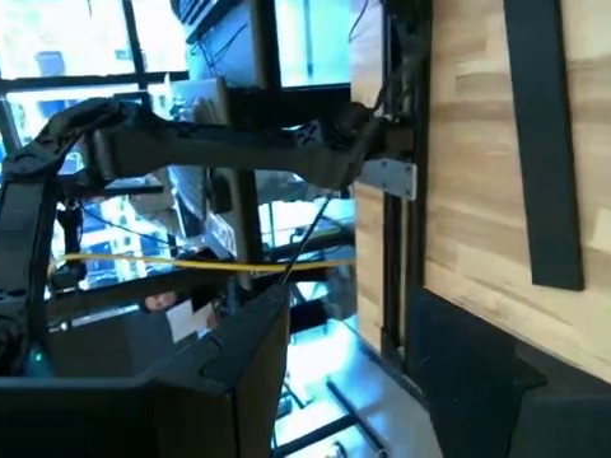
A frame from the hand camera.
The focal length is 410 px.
Q1. What's the depth to the point at (124, 140)?
A1. approximately 43.1 cm

Q2. closest to cam between the point at (276, 369) and the point at (593, 187)?
A2. the point at (276, 369)

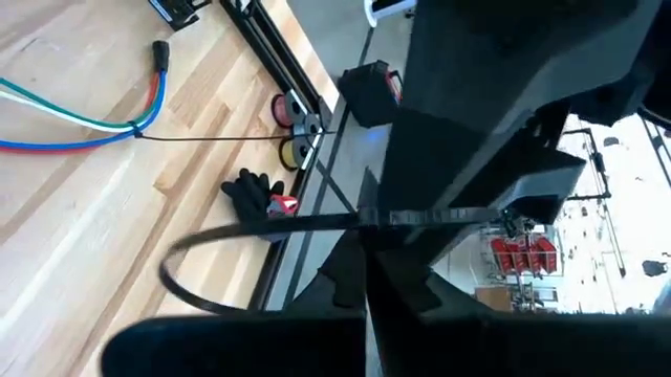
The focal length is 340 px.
Q3. What's the depth to the point at (218, 66)?
A3. approximately 54.2 cm

Q4. closest to cam between the point at (157, 78) and the point at (268, 275)?
A4. the point at (157, 78)

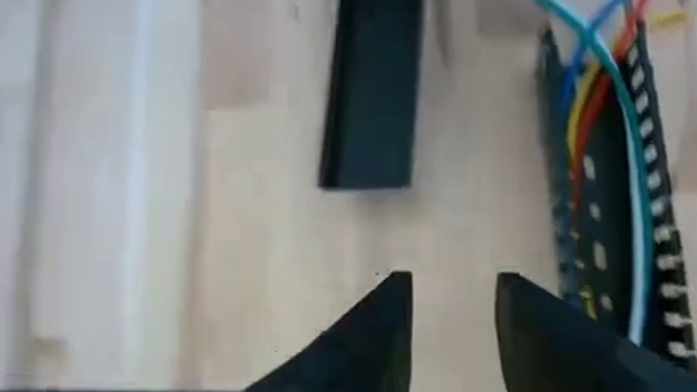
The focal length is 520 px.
Q5. What's the depth to the point at (187, 226)?
A5. approximately 32.9 cm

Q6. closest to cam between the point at (635, 66) and the point at (165, 127)?
A6. the point at (635, 66)

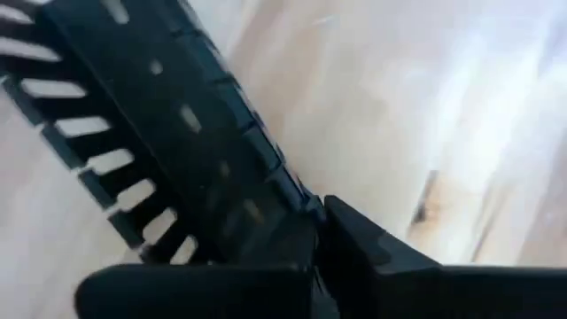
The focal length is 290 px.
Q7. What's the depth to the point at (144, 40)?
A7. approximately 10.5 cm

Q8. closest to cam between the point at (98, 213) and the point at (493, 86)?
A8. the point at (98, 213)

